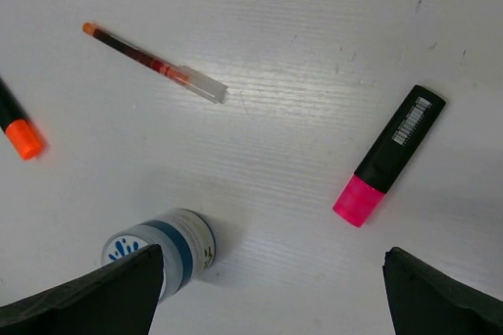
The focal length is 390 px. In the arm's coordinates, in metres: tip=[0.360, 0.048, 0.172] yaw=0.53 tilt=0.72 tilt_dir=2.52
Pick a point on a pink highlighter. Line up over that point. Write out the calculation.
Pink highlighter: at (377, 172)
Where the gripper would land: (347, 190)
Offset right in the picture ≈ 0.021 m
Offset up in the picture ≈ 0.014 m
Picture right, in the arm's axes = (cos(yaw), sin(yaw)) = (cos(0.53), sin(0.53)) = (0.863, 0.506)
Picture up, in the arm's axes = (-sin(yaw), cos(yaw)) = (-0.506, 0.863)
Move = offset right × picture right + offset up × picture up = 0.021 × (0.863, 0.506) + 0.014 × (-0.506, 0.863) = (0.011, 0.023) m
Goal = tip + move = (0.360, 0.048) + (0.011, 0.023) = (0.371, 0.071) m
Distance to move = √(0.011² + 0.023²) = 0.025 m
Lined up to begin with (within 0.02 m)? 0.025 ≥ 0.02, so no
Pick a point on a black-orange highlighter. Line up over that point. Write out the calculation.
Black-orange highlighter: at (11, 119)
Where the gripper would land: (347, 190)
Offset right in the picture ≈ -0.334 m
Offset up in the picture ≈ 0.051 m
Picture right, in the arm's axes = (cos(yaw), sin(yaw)) = (cos(0.53), sin(0.53)) = (0.863, 0.506)
Picture up, in the arm's axes = (-sin(yaw), cos(yaw)) = (-0.506, 0.863)
Move = offset right × picture right + offset up × picture up = -0.334 × (0.863, 0.506) + 0.051 × (-0.506, 0.863) = (-0.314, -0.125) m
Goal = tip + move = (0.360, 0.048) + (-0.314, -0.125) = (0.046, -0.077) m
Distance to move = √((-0.314)² + (-0.125)²) = 0.338 m
Lined up to begin with (within 0.02 m)? 0.338 ≥ 0.02, so no
